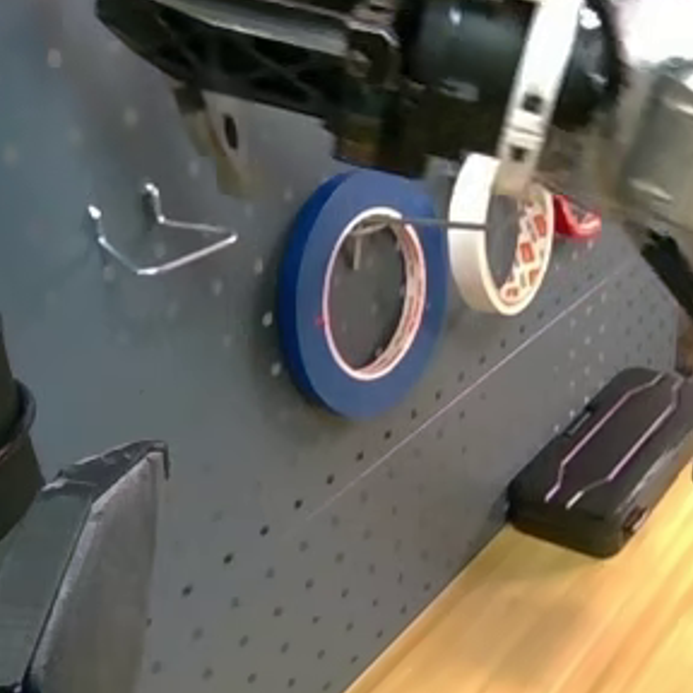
Ignore everything else; how wide is the black case @ <593, 484>? Use a full sentence. Answer: The estimated width of the black case @ <593, 484> is 83 mm.
